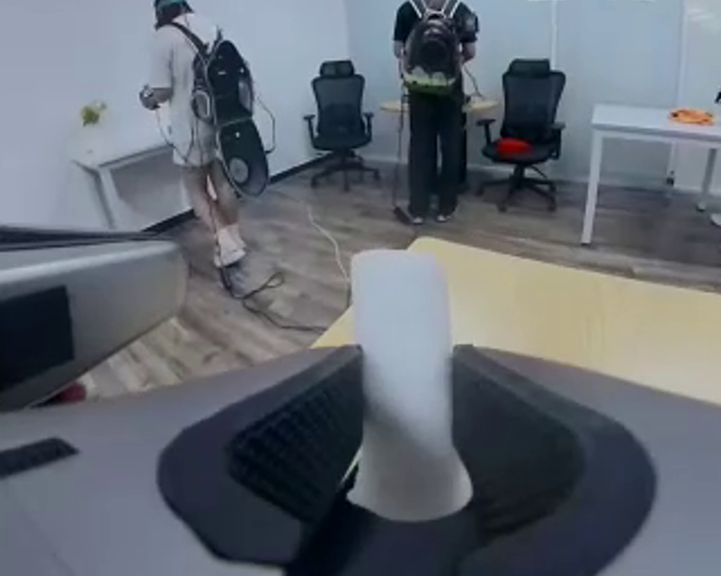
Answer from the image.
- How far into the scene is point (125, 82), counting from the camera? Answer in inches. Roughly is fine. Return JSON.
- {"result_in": 69}
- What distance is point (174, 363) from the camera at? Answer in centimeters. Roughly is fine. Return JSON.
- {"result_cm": 135}
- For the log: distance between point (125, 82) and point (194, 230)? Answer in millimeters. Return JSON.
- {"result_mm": 1120}
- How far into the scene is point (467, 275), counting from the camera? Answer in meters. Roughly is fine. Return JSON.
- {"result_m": 0.48}
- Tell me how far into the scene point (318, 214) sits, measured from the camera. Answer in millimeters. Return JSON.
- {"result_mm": 2410}
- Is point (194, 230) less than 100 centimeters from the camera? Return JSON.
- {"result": false}
